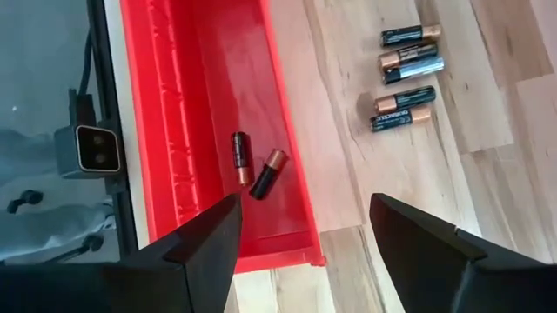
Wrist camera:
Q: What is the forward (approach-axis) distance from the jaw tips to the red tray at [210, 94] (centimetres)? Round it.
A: 19 centimetres more.
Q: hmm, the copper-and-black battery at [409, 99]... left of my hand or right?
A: Should be right.
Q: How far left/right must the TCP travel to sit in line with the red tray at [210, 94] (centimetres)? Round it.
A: Roughly 9 centimetres to the left.
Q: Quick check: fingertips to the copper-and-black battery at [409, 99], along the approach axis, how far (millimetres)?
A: Something like 147 millimetres.
